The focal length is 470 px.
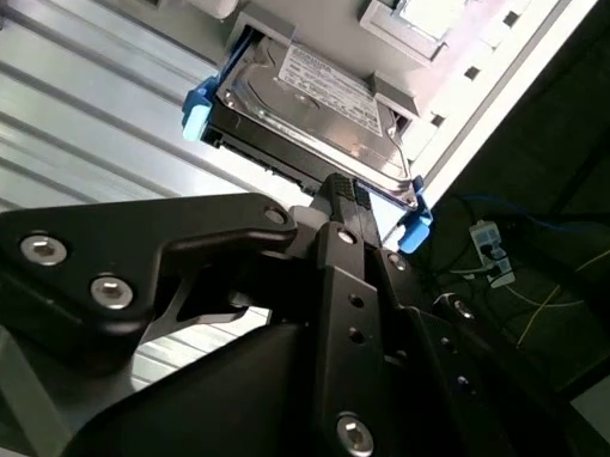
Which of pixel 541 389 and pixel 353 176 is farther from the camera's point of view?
pixel 353 176

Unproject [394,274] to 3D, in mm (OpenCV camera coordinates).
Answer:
(23, 12, 121)

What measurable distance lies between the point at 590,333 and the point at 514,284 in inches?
13.66

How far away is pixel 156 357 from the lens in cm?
51.0

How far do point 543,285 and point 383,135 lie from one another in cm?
138.5

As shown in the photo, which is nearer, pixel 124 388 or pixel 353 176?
pixel 124 388

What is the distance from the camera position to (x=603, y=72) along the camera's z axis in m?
1.105

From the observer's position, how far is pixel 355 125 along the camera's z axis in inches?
9.37

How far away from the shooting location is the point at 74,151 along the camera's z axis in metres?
0.380

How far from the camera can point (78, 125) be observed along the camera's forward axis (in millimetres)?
367

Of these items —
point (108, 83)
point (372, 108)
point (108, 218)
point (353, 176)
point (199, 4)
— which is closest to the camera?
point (108, 218)

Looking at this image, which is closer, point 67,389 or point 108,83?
point 67,389

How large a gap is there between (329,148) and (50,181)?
11.59 inches

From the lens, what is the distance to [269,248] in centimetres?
11.0

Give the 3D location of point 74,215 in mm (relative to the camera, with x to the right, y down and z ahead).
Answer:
(-40, -2, 82)

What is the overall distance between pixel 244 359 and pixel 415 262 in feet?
4.641

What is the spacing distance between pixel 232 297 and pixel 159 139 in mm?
292

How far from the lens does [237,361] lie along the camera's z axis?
7.7 centimetres

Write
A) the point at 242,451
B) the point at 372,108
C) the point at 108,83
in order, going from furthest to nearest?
the point at 108,83 > the point at 372,108 > the point at 242,451

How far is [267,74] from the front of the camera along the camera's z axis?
0.229 meters

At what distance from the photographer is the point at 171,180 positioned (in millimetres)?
389

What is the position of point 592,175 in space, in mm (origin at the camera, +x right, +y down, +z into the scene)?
(758, -140, 1224)

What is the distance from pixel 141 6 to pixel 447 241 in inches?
48.99
